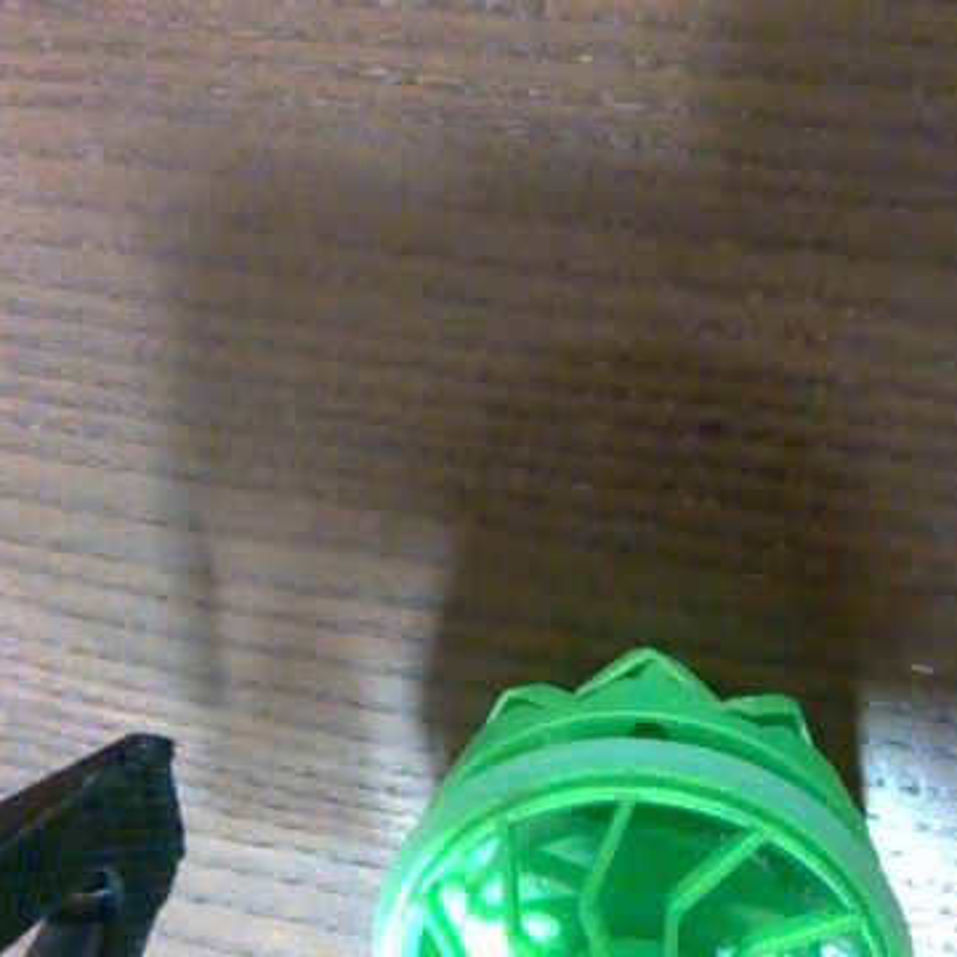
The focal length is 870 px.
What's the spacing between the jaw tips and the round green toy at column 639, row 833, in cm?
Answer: 2.0 cm
